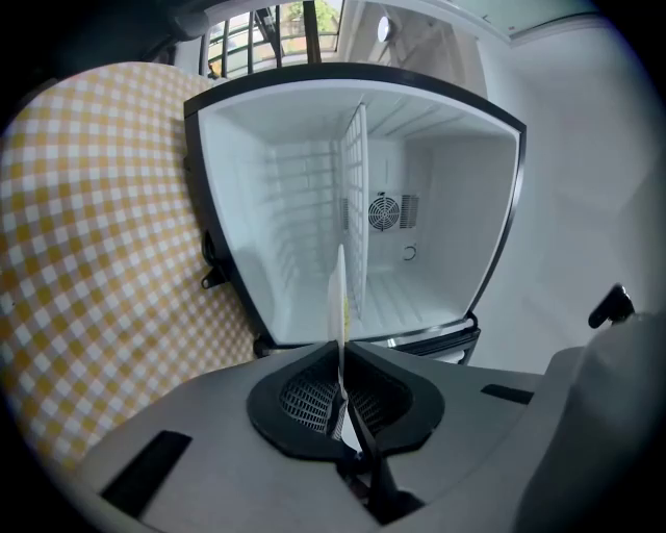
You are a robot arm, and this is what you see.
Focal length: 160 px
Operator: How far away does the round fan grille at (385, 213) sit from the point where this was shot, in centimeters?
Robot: About 36.9 centimeters.
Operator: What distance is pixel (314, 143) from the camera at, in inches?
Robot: About 10.8 inches.
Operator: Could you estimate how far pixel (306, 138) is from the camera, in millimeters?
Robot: About 268 millimeters.
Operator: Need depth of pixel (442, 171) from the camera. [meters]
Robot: About 0.283 meters.
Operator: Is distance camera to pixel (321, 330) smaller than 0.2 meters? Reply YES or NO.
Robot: NO.
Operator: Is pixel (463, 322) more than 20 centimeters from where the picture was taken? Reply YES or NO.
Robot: YES.
